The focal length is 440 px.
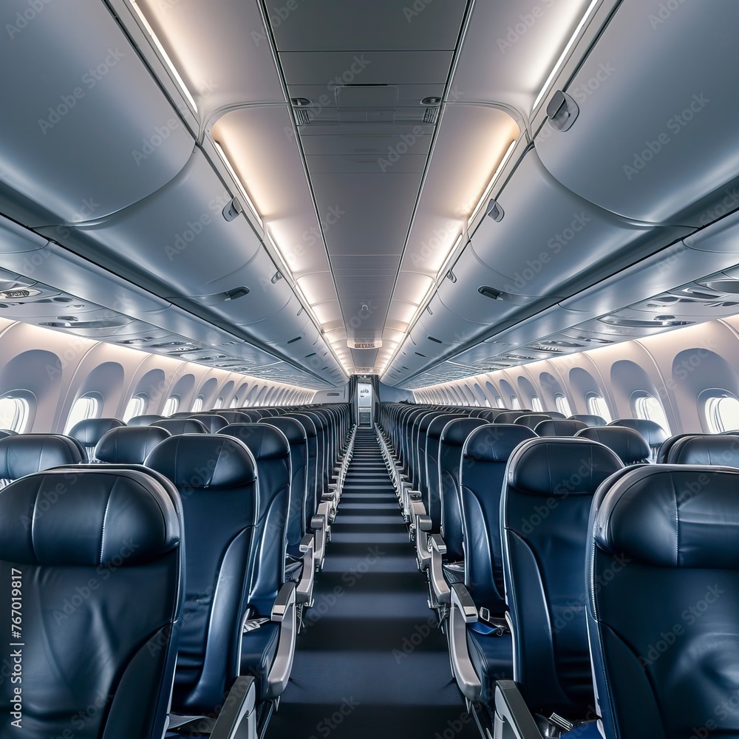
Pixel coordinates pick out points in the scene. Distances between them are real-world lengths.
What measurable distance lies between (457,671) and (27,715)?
1765mm

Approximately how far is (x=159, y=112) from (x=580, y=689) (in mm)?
3140

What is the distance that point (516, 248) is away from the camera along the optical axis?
122 inches

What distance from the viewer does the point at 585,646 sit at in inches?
84.5

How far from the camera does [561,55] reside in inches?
86.4

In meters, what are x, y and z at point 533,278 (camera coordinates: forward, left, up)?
(3.50, -1.30, 0.72)

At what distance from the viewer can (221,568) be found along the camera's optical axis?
7.17ft

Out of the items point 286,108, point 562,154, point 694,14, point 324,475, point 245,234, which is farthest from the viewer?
point 324,475

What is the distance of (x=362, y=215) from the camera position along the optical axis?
14.0 ft

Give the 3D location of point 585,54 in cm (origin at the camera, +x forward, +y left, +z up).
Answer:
(160, -78, 114)

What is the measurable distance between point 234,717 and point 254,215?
326cm

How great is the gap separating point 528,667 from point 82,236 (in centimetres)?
316

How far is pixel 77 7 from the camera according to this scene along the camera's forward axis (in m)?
1.30

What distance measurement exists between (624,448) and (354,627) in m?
2.58

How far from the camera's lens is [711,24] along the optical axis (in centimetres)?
119

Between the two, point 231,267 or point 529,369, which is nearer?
point 231,267

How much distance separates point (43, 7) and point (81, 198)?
3.08 ft

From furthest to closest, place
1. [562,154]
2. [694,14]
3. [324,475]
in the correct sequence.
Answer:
[324,475], [562,154], [694,14]

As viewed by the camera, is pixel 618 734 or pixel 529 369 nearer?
pixel 618 734

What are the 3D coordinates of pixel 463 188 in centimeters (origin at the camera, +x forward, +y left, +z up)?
(385, -82, 158)

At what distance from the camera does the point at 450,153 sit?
3.24 metres

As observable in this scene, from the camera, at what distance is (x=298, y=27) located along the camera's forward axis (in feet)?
6.21

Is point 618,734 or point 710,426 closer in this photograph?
point 618,734
